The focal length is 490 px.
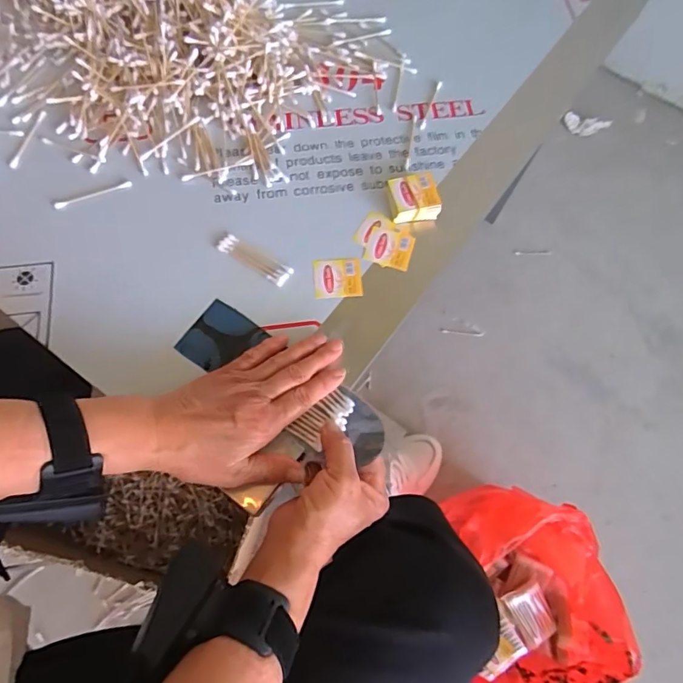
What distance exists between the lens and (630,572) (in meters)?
0.806

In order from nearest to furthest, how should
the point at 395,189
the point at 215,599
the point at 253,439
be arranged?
the point at 215,599
the point at 253,439
the point at 395,189

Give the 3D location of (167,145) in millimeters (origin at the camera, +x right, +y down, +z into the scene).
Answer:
(-176, -199, 492)

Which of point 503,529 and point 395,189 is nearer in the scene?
point 395,189

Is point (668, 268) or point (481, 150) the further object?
point (668, 268)

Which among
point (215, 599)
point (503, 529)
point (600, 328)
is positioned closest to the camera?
point (215, 599)

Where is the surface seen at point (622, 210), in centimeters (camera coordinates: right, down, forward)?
(60.9, -28.4, 105.1)

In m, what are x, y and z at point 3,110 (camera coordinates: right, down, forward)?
(-0.346, -0.236, 0.496)

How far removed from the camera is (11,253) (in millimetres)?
442

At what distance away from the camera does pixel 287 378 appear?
393 mm

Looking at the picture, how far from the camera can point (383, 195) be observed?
1.620 feet

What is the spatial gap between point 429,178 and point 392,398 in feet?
1.659

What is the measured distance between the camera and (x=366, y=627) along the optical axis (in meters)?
0.327

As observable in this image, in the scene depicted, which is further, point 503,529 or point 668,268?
point 668,268

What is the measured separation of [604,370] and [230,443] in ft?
2.688

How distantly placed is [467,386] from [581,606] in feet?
1.261

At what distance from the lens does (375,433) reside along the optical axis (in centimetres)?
40.3

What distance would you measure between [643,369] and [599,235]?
0.975 ft

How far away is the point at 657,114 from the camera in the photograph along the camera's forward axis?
1.169 meters

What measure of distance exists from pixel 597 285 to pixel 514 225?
20.7 cm

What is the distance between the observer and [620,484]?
2.847 feet

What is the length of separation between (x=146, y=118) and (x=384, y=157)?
9.79 inches

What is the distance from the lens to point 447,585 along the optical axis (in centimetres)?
35.9
